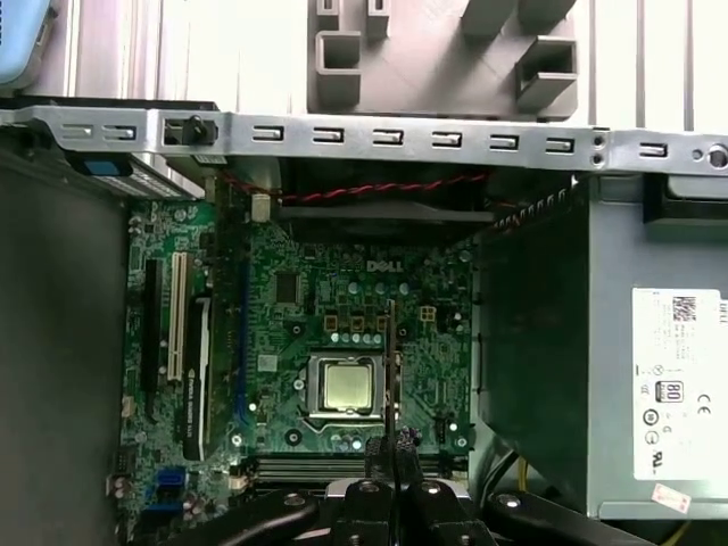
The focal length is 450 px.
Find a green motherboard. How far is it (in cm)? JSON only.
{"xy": [271, 372], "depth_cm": 31.7}
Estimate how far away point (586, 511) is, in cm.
18.1
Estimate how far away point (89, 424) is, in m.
0.275
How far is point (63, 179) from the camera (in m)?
0.241
